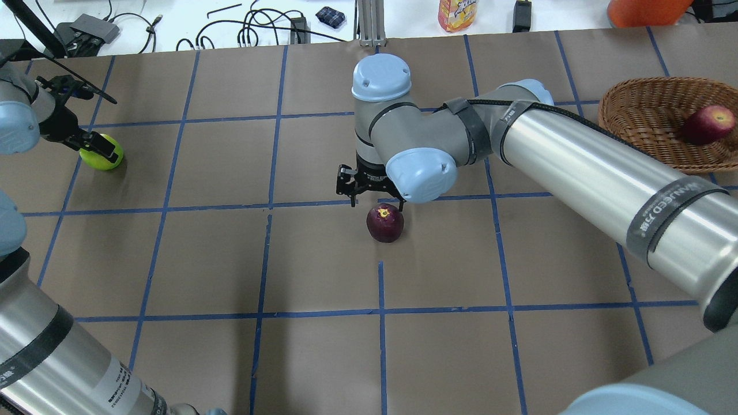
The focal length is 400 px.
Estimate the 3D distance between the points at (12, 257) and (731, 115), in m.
1.182
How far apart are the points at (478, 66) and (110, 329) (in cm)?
101.8
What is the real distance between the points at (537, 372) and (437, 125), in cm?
51.2
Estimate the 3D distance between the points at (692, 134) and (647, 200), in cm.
75.2
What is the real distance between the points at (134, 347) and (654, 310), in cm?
99.8
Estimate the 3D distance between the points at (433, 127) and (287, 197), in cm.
50.1
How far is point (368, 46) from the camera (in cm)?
105.5
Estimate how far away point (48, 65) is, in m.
1.113
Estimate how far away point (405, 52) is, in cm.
105.0
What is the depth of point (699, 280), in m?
0.280
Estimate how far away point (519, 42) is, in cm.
104.6
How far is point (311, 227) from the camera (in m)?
0.867
